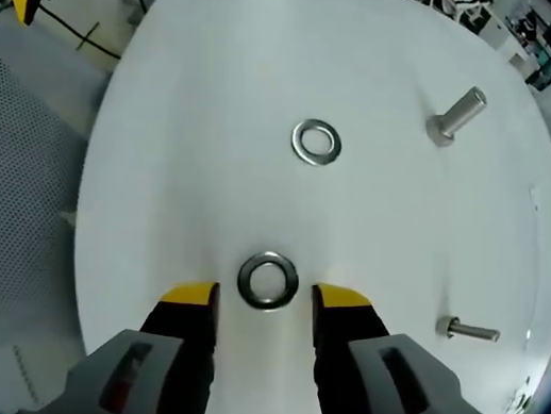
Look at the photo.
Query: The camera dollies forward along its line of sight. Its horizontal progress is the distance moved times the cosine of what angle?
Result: 77 degrees
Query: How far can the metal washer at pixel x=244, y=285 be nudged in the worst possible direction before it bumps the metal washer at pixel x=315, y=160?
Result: 0.060 meters
